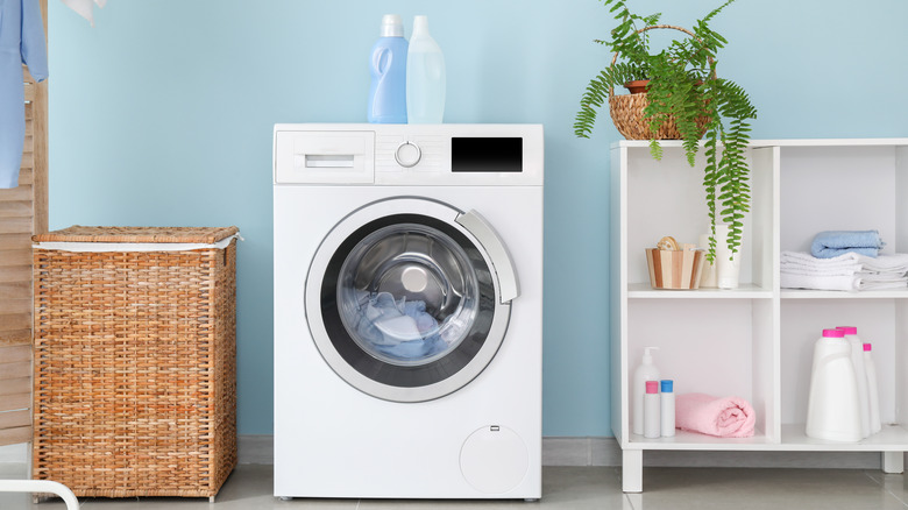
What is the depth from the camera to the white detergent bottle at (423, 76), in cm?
233.6
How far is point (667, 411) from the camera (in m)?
2.41
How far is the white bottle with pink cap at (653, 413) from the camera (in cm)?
241.2
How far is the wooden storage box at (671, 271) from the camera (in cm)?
237.9
